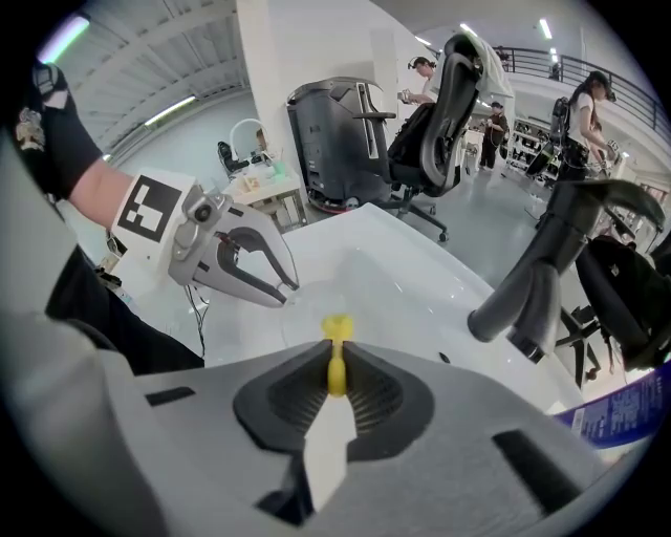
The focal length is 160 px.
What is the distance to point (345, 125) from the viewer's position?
3.010 feet

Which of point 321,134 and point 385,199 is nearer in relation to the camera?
point 321,134

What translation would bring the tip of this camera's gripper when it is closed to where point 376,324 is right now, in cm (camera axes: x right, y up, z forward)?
(6.3, -3.6, 10.8)

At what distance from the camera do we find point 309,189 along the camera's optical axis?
1.49 m

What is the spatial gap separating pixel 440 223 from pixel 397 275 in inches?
38.67

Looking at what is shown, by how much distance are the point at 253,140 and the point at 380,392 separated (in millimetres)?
3231

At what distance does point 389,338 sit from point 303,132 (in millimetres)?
1540

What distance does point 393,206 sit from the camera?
3.640 feet

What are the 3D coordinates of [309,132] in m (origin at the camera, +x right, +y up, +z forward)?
(-0.219, 1.012, 1.014)

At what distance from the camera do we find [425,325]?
0.607 feet

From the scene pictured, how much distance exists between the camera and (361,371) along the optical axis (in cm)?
7.7

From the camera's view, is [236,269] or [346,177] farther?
[346,177]

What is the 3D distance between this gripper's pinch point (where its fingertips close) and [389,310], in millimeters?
144

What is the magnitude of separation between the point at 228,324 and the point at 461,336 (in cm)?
33.8

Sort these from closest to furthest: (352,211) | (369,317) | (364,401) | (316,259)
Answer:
(364,401) < (369,317) < (316,259) < (352,211)

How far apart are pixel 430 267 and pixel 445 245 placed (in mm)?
926

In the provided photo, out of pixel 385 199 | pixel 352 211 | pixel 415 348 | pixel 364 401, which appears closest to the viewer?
pixel 364 401

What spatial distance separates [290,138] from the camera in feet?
3.88

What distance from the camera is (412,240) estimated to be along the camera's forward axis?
27.8 cm

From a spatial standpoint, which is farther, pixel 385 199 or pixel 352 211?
pixel 385 199

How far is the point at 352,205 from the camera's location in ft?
4.33

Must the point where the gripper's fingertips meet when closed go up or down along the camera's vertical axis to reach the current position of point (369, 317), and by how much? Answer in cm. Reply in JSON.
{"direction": "down", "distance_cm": 2.8}

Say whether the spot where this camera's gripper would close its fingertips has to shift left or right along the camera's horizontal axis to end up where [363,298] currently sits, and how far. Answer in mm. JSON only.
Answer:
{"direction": "right", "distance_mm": 47}

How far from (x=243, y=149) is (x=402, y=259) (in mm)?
3169

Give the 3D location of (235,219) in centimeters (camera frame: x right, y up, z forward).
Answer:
(-10.7, 4.5, 14.5)

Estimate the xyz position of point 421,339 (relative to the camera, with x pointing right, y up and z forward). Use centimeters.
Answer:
(11.1, -10.2, 18.3)

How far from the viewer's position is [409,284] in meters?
0.22
